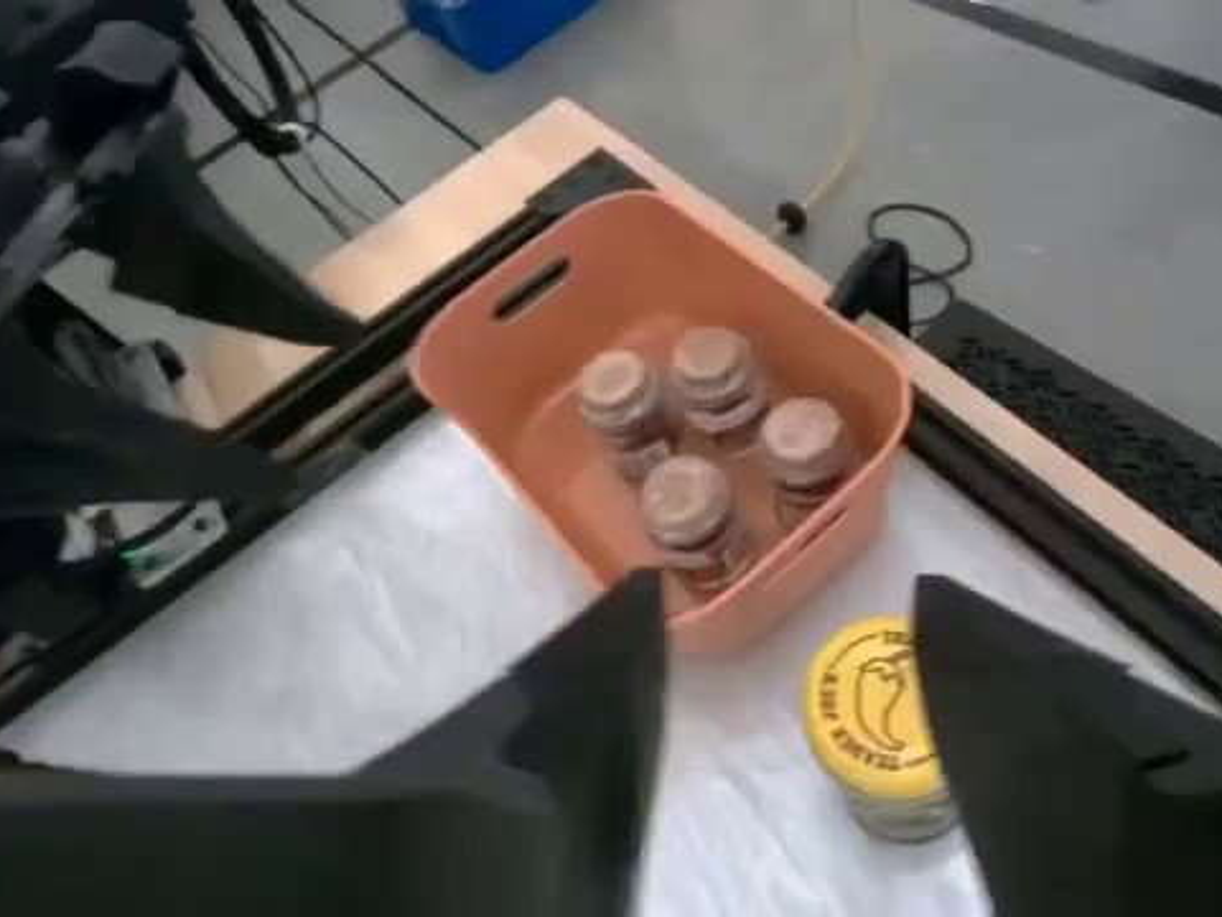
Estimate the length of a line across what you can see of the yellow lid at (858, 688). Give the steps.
Physical size: about 4.6 cm
Opposite edges: (845, 627), (884, 799)
Size in pixels = sqrt((884 - 845)^2 + (799 - 627)^2) = 176 px
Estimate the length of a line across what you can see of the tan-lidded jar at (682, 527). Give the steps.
Physical size: about 3.5 cm
Opposite edges: (651, 539), (733, 510)
Size in pixels = sqrt((733 - 651)^2 + (539 - 510)^2) = 87 px
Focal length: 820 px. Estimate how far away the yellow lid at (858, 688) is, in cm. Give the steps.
Depth = focal length * physical size / size in pixels = 820 * 4.6 / 176 = 21.4 cm
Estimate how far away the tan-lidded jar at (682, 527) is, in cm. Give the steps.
Depth = focal length * physical size / size in pixels = 820 * 3.5 / 87 = 33.0 cm
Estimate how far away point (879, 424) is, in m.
0.33
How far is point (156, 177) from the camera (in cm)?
23.0
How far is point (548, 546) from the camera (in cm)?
39.9
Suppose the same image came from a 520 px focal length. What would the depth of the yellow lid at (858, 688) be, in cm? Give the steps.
Depth = focal length * physical size / size in pixels = 520 * 4.6 / 176 = 13.6 cm
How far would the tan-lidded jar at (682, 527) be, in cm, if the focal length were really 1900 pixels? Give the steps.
Depth = focal length * physical size / size in pixels = 1900 * 3.5 / 87 = 76.4 cm
